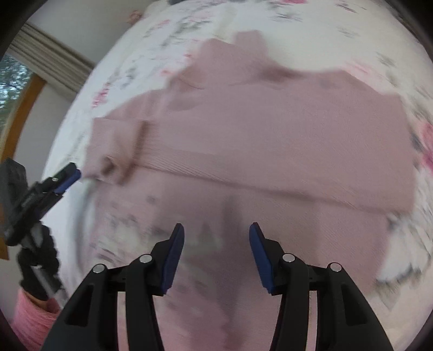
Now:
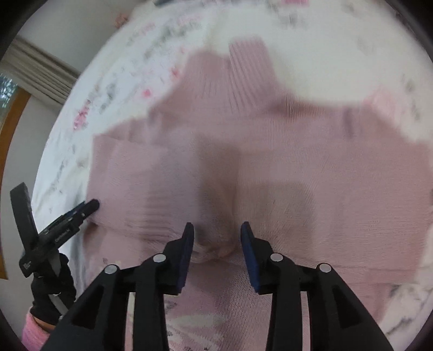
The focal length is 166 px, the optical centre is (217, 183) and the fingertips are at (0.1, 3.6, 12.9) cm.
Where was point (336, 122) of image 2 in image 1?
[320, 85]
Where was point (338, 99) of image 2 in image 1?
[323, 71]
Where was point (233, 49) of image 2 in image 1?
[239, 39]
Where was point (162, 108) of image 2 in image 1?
[179, 77]
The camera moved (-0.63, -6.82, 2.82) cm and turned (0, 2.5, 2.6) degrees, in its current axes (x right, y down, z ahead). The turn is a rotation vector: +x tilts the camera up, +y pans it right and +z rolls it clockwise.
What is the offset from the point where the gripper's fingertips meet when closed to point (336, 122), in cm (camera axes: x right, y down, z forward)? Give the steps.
Same point in image 1: (320, 85)
Lens distortion: too large to triangulate
Estimated depth ≈ 13.2 cm
Right of the camera ≈ 12.5 cm
Down from the camera ≈ -6.4 cm
From the fingertips = (right, down, depth) − fingertips = (12.5, -6.4, 13.2) − (0.1, 3.6, 12.9) = (12.4, -10.0, 0.3) cm
Between the fingers? no
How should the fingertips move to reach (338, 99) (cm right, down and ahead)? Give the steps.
Same point in image 1: (323, 71)
Lens distortion: too large to triangulate
Estimated depth ≈ 13.5 cm
Right of the camera ≈ 14.1 cm
Down from the camera ≈ -9.7 cm
From the fingertips = (right, down, depth) − fingertips = (14.1, -9.7, 13.5) − (0.1, 3.6, 12.9) = (14.0, -13.3, 0.6) cm
Between the fingers? no
